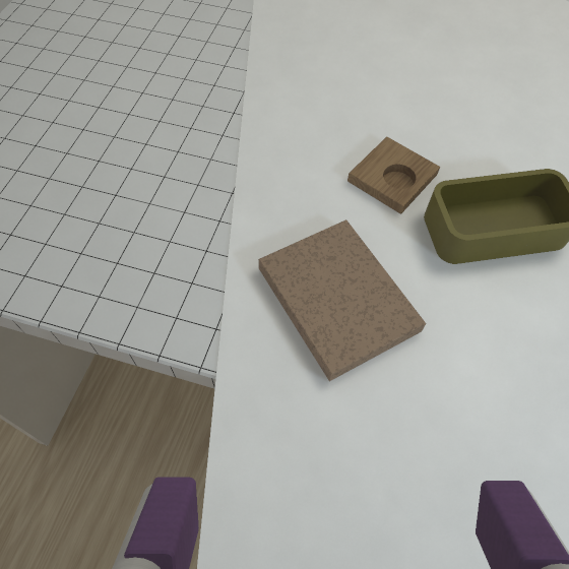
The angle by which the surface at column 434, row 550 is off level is 0 degrees.
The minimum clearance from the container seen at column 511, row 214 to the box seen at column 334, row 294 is 59 mm.
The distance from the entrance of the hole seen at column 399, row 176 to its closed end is 10 mm.
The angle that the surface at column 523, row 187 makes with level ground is 90 degrees.
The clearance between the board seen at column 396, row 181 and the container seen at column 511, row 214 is 16 mm.
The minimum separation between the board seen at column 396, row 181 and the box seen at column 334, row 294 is 50 mm.
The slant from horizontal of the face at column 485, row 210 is 0 degrees.
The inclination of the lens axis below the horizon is 59 degrees.
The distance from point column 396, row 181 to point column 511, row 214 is 111 mm.
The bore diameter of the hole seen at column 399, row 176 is 31 mm.
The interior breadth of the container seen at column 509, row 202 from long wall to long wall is 55 mm.
